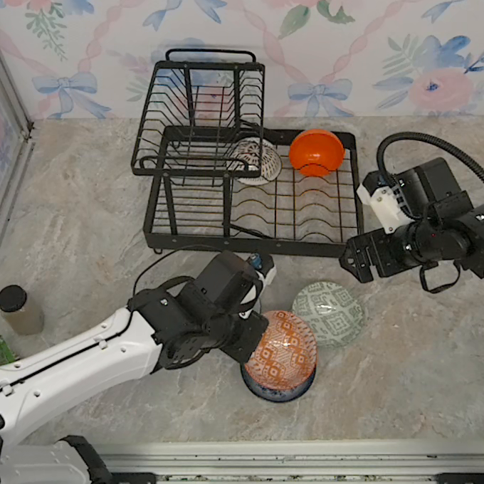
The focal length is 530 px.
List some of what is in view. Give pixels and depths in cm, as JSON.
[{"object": "black lid jar", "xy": [13, 302], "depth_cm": 84.4}]
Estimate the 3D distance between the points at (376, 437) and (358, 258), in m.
0.297
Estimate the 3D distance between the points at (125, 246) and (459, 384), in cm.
63.4
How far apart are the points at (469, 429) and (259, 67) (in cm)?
69.3
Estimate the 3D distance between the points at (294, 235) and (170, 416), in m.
0.387
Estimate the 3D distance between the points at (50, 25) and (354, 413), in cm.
91.2
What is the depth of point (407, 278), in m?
0.984
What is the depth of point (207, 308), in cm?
62.8
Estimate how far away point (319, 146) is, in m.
1.087
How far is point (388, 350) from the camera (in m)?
0.900
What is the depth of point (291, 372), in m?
0.824
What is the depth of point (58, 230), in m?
1.049
